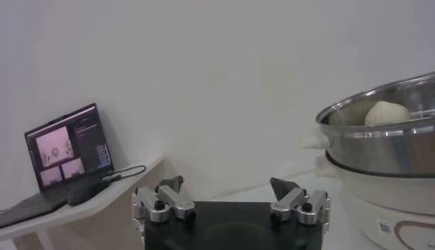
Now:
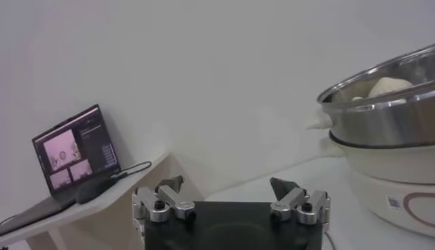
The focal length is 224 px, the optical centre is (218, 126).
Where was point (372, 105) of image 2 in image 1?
[370, 133]
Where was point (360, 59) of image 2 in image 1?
[359, 78]
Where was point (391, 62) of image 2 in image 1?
[389, 86]
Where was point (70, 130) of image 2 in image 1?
[64, 127]
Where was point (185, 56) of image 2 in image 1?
[187, 62]
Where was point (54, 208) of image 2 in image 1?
[44, 207]
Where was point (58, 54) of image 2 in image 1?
[58, 49]
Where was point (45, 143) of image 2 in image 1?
[37, 138]
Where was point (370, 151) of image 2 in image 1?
[366, 176]
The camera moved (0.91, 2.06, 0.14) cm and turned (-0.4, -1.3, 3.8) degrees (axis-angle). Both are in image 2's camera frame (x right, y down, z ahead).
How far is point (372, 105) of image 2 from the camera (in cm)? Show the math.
Match in image 1: (370, 133)
Lens distortion: small
With the camera's turn undone = (370, 133) rotated by (0.4, 1.3, -3.8) degrees = (378, 121)
Disparity in y = 121 - 105 = 16 px
Pixels from centre = 121 - 126 = -5 px
Depth = (focal length × move down - pixels from centre × move ahead) / disparity = (224 × 2.06 - (-5) × 0.14) / 16 = (461.44 - (-0.7)) / 16 = 462.14 / 16 = 28.9 cm
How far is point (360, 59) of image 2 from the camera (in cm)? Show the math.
Match in image 1: (359, 78)
Lens distortion: small
With the camera's turn undone = (359, 78) rotated by (0.4, 1.3, -3.8) degrees = (363, 66)
Disparity in y = 66 - 59 = 7 px, too small to triangulate
Estimated depth ≈ 61.5 cm
